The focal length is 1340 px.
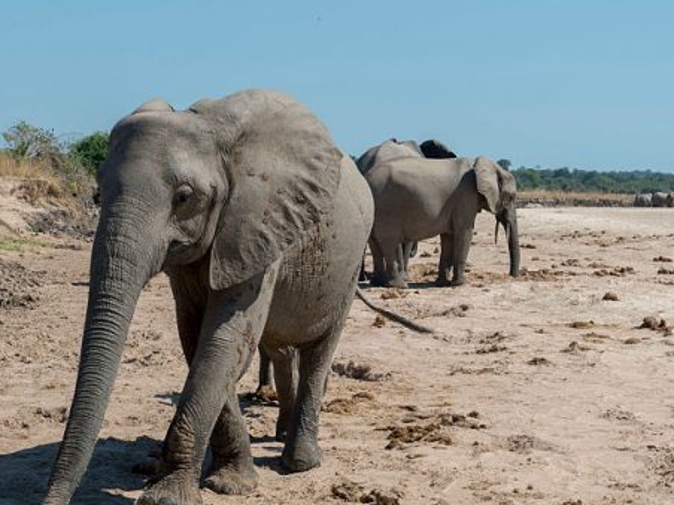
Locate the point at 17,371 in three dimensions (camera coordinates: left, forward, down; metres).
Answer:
(2.41, 10.18, 0.90)

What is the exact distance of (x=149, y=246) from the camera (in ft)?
19.7

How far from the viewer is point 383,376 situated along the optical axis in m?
10.9

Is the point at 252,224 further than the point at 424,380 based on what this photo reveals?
No

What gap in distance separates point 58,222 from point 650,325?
15426mm

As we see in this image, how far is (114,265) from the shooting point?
232 inches

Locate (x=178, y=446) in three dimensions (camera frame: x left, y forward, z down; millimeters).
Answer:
(760, 6439, 929)

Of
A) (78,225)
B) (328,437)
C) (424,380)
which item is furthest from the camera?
(78,225)

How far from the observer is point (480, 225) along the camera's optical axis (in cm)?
3274

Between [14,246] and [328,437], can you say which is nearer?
[328,437]

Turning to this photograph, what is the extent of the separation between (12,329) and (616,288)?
7656 mm

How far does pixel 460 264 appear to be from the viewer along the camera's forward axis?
1839cm

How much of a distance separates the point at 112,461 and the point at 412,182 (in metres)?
11.5

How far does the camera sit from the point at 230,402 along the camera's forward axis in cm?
699

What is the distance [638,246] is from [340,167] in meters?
20.5

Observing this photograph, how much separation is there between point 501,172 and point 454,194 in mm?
1132

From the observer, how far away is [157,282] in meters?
17.8

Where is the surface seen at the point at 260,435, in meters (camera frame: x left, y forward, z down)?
(0.50, 8.80, 1.20)

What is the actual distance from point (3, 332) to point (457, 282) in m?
7.95

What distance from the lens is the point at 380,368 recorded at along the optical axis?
11220 mm

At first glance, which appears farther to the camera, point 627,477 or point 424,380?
point 424,380

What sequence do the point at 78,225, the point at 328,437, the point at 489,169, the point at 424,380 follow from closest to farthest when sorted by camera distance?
the point at 328,437
the point at 424,380
the point at 489,169
the point at 78,225

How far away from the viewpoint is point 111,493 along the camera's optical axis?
22.8 feet
